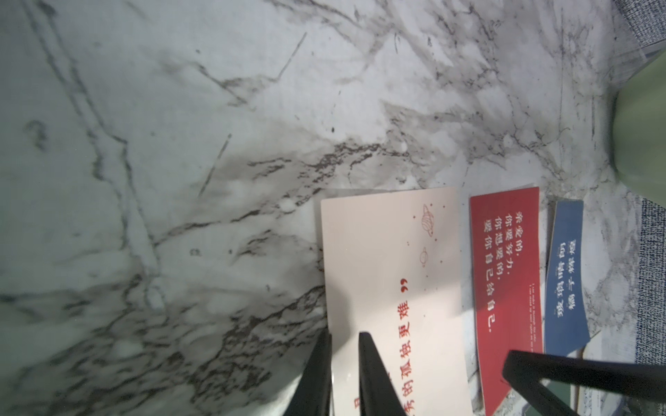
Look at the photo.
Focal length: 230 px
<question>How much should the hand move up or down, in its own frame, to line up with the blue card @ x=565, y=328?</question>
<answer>down 99 mm</answer>
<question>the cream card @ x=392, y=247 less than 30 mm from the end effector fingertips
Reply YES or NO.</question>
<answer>NO</answer>
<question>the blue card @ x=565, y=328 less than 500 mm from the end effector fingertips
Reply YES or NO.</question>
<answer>YES</answer>
